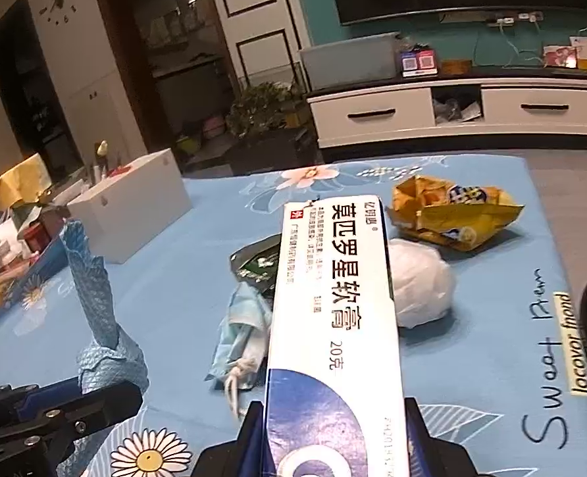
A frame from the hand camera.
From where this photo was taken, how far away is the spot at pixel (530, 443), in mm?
about 182 mm
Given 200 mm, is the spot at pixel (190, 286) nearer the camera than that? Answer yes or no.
no
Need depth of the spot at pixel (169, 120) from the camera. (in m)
about 3.367 m
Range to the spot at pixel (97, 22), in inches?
about 96.5 in
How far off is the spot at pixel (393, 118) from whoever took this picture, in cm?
about 186.4 cm
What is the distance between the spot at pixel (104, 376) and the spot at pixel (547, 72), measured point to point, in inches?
about 81.3 in
